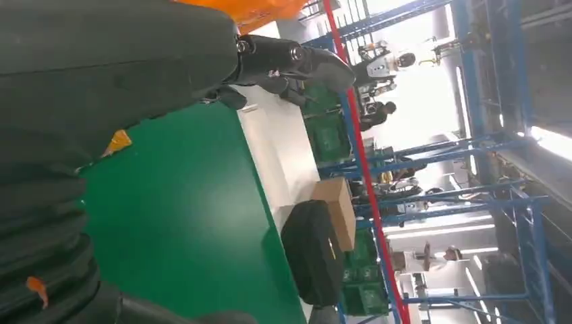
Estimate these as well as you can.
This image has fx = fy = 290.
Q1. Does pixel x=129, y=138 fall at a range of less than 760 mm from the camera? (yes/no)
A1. yes

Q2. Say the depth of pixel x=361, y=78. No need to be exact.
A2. around 301 cm

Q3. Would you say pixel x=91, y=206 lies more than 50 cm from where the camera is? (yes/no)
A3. no

